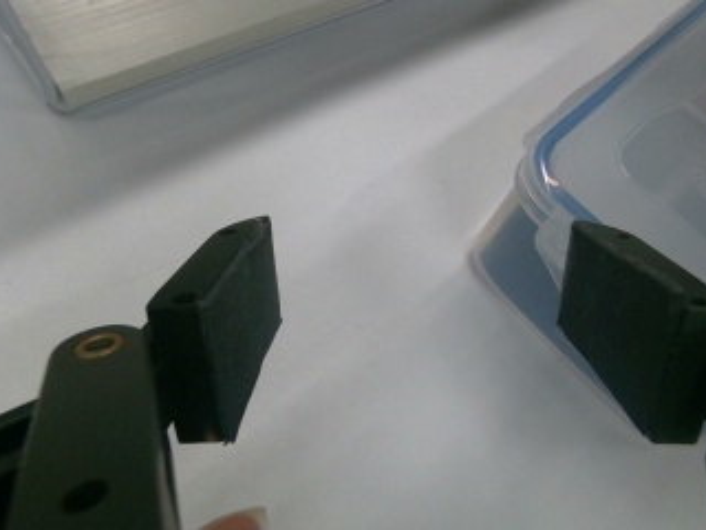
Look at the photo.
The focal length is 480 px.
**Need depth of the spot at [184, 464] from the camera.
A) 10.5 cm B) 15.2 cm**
B) 15.2 cm

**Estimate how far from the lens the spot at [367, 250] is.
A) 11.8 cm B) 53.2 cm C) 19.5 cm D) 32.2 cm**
C) 19.5 cm

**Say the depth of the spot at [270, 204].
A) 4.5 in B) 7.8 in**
B) 7.8 in

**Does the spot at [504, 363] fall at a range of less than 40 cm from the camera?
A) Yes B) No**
A) Yes

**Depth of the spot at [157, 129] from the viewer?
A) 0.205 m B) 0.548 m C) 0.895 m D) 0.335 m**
A) 0.205 m

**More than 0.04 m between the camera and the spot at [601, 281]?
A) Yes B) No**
A) Yes

